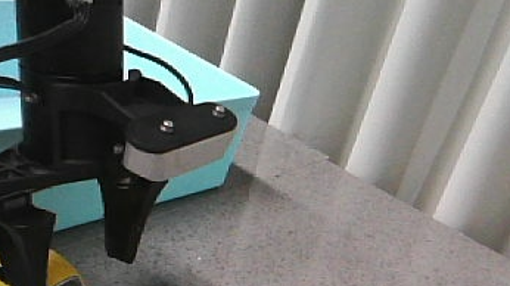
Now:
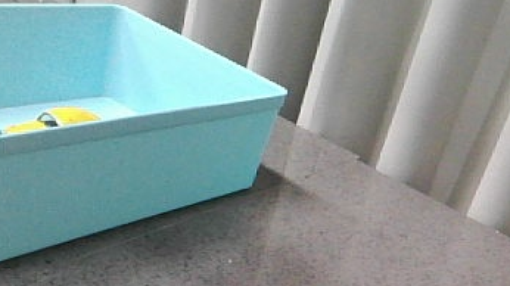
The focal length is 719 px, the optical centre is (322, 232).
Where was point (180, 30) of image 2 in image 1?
[155, 29]
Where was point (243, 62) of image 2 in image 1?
[217, 62]
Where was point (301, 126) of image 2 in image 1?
[273, 125]
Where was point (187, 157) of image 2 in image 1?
hidden
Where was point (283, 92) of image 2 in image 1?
[256, 92]
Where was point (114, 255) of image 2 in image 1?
[84, 251]
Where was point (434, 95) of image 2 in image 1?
[403, 98]
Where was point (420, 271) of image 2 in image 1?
[386, 272]
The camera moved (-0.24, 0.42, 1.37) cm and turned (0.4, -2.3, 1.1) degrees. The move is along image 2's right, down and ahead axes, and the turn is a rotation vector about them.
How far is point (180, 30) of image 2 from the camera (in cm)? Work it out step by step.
In image 1: (155, 29)
Lens distortion: small
Corrected for the turn = (155, 29) rotated by (-0.4, 2.3, -1.1) degrees = (182, 39)
Shift in y = 39 - 30 = 9 px, too small to triangulate
Depth ~ 99.6 cm
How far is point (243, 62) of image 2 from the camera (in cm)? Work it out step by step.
In image 1: (217, 62)
Lens distortion: small
Corrected for the turn = (217, 62) rotated by (-0.4, 2.3, -1.1) degrees = (243, 70)
Shift in y = 70 - 62 = 8 px, too small to triangulate
Depth ~ 95.0 cm
